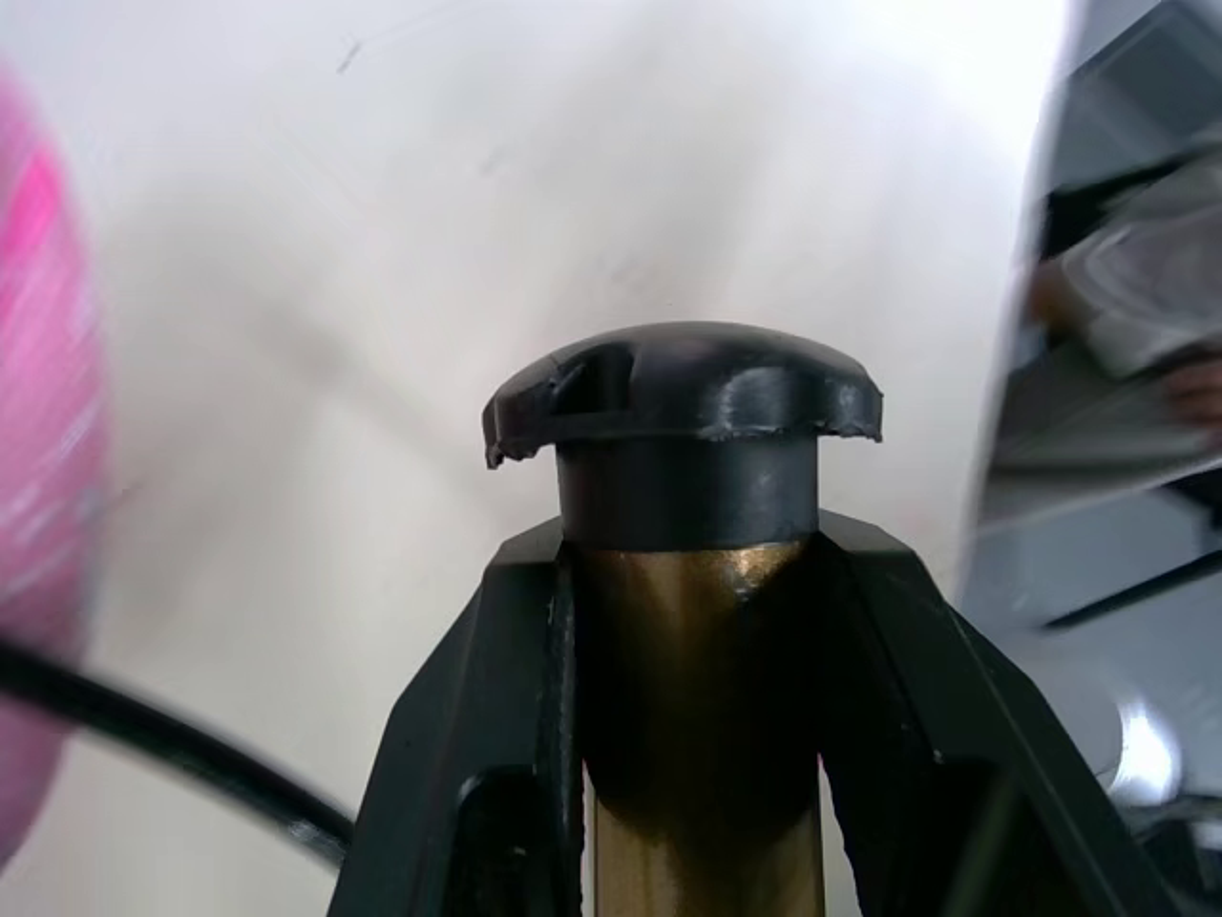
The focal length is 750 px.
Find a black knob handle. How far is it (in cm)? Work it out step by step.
Position in the image: (686, 390)
Edges: (677, 324), (689, 549)
Apparent size = √((689 - 677)² + (549 - 324)²) = 225 px
Real size ≈ 2.1 cm
Depth = focal length · real size / apparent size = 750 · 2.1 / 225 = 7.0 cm
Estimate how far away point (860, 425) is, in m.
0.076
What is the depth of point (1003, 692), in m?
0.061
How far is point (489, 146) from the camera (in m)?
0.243
